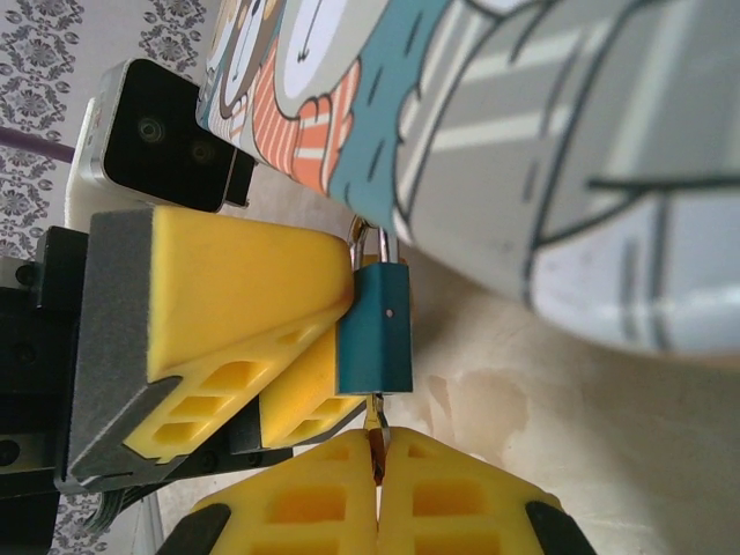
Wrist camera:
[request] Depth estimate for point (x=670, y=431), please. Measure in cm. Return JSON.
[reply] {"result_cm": 8.4}
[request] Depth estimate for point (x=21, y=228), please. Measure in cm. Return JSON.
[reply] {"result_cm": 127.1}
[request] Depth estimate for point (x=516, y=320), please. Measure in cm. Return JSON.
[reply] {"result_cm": 11.9}
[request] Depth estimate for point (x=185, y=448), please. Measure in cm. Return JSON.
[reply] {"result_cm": 10.2}
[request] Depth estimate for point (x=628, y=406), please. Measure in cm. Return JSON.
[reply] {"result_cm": 9.1}
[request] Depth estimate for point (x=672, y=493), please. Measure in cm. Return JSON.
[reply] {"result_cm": 8.2}
